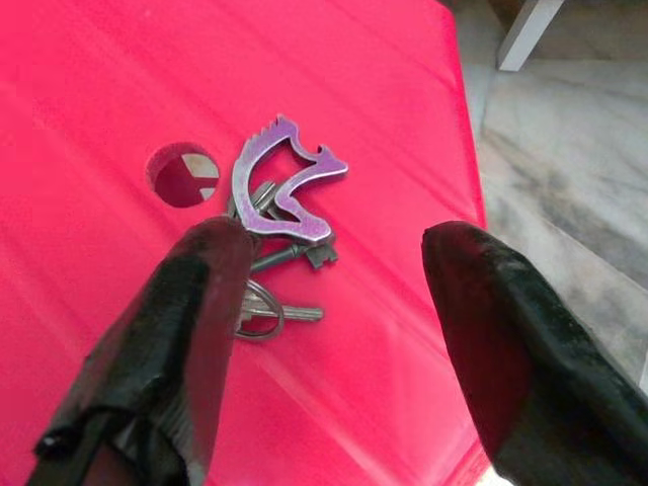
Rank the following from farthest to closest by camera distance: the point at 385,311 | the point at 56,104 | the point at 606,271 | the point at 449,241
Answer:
the point at 606,271 → the point at 56,104 → the point at 385,311 → the point at 449,241

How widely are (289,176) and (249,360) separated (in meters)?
0.073

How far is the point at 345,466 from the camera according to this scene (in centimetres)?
12.2

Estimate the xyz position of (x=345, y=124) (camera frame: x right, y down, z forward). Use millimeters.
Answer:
(9, -48, 175)

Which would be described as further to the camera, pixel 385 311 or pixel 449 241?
pixel 385 311

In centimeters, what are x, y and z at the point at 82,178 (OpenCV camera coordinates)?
(-9.3, -2.2, 15.6)

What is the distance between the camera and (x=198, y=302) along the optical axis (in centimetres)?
6.3

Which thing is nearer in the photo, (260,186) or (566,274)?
(260,186)

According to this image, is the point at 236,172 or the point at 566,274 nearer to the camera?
the point at 236,172

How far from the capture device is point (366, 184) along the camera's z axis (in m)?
0.163

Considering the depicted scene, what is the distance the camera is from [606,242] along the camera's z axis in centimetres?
62.7

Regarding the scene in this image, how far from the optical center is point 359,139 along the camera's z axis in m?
0.172

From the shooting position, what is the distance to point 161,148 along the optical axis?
0.165 metres

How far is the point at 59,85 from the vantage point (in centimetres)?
17.4

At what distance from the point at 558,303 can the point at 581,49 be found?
95.7cm

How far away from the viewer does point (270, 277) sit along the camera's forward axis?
0.144 metres

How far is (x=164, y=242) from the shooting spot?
0.481ft

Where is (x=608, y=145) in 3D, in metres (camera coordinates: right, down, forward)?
(0.494, -0.156, 0.701)

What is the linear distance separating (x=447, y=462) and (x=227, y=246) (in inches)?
3.86

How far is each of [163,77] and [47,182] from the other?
0.216ft

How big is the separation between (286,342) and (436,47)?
0.154m

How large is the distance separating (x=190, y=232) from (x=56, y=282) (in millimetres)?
85

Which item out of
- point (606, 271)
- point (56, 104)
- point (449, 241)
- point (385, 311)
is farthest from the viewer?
point (606, 271)
